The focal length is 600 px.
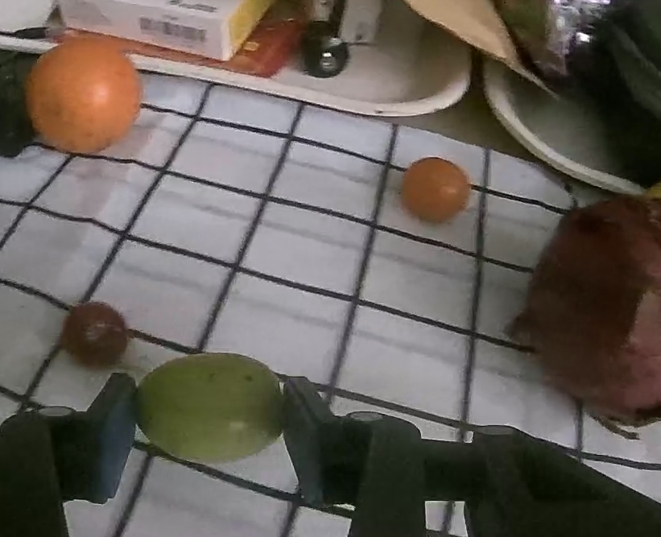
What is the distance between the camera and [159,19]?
28.7 centimetres

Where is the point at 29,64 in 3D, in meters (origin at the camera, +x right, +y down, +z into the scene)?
(-0.153, -0.106, 0.271)

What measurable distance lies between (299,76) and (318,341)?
0.516 feet

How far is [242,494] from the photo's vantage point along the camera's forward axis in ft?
0.551

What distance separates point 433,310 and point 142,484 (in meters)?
0.119

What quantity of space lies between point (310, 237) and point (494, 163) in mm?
105

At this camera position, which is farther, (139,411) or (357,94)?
(357,94)

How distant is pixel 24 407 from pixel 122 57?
0.154 metres

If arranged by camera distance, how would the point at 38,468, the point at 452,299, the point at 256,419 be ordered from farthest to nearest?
the point at 452,299, the point at 256,419, the point at 38,468

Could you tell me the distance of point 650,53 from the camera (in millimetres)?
246

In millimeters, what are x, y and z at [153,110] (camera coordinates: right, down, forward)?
(-83, -76, 272)

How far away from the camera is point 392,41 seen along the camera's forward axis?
33.1cm

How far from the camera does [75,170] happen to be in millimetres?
242

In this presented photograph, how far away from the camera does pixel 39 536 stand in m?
0.058

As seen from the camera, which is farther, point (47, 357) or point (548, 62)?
point (548, 62)

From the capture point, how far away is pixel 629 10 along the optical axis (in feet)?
0.897

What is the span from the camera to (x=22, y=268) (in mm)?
205

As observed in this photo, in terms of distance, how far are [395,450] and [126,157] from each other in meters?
0.205

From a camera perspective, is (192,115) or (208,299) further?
(192,115)

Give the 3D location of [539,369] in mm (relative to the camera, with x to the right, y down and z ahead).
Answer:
(77, 37, 209)

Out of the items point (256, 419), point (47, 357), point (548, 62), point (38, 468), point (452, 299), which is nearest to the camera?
point (38, 468)

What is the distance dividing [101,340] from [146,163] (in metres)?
0.098

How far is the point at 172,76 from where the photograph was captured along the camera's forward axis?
28.7cm
